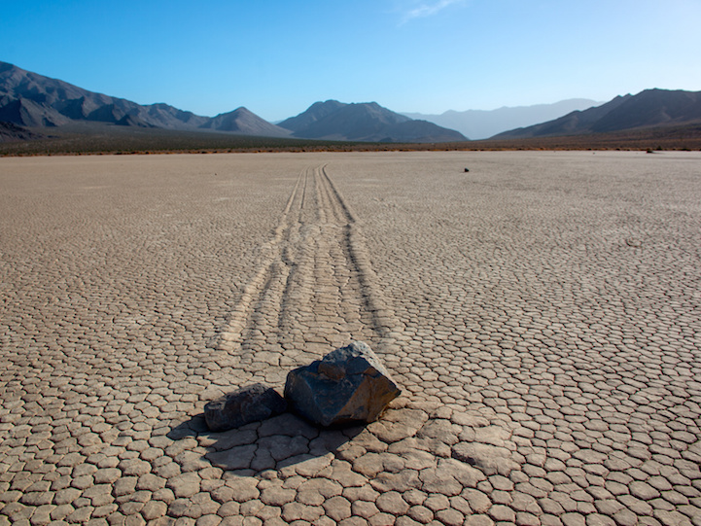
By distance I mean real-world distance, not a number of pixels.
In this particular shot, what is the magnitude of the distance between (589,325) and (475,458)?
2705mm

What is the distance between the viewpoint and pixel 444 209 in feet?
40.6

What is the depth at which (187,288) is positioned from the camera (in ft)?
20.5

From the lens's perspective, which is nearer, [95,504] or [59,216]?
[95,504]

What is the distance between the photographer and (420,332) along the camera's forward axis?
4.89 meters

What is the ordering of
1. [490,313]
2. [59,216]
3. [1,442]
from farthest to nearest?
[59,216]
[490,313]
[1,442]

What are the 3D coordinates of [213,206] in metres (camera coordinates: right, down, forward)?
(-3.82, -1.57, 13.04)

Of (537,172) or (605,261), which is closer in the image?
(605,261)

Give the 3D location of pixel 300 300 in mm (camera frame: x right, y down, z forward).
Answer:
(-609, 464, 5764)

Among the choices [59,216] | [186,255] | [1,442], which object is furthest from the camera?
[59,216]

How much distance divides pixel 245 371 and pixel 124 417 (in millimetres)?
1010

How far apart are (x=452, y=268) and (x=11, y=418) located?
5547mm

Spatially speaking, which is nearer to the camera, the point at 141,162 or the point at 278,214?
the point at 278,214

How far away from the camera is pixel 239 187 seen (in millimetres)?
17794

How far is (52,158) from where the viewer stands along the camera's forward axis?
40914 mm

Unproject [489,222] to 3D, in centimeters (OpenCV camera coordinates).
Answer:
(310, -91, 1060)

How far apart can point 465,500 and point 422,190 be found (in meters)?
14.5

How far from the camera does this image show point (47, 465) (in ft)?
9.57

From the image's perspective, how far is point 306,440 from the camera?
3.17 m

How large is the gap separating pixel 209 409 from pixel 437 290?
3613 millimetres

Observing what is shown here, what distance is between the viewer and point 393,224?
34.2 ft

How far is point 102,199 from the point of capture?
48.1 ft

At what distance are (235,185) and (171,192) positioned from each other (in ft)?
9.67
